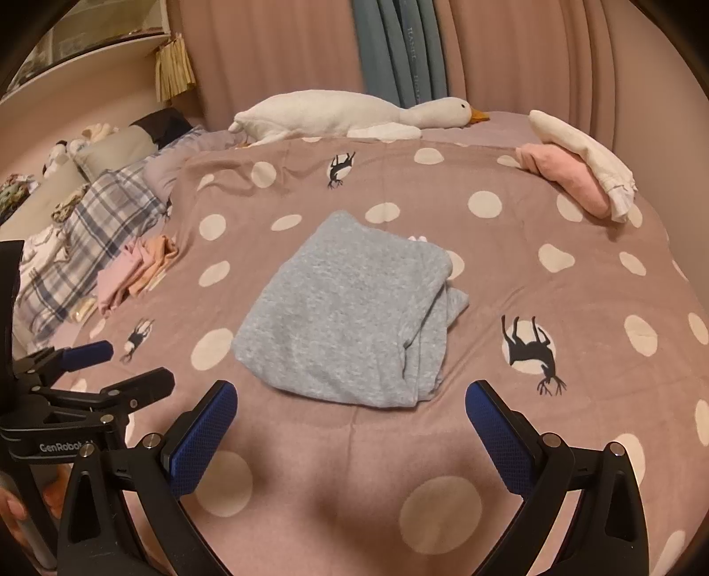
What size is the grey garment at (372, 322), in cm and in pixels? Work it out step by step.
True span ~ 20.1 cm
Edges: (267, 284), (446, 349)
Span in the image = sqrt((446 - 267)**2 + (349 - 284)**2) = 190 px
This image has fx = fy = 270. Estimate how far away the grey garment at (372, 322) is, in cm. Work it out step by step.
Depth = focal length * true span / span in the image = 270 * 20.1 / 190 = 28.6 cm
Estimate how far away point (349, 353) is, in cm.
25.9
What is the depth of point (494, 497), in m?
0.16
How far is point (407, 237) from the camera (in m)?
0.44
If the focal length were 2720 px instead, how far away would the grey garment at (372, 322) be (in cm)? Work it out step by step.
Depth = focal length * true span / span in the image = 2720 * 20.1 / 190 = 287.7 cm
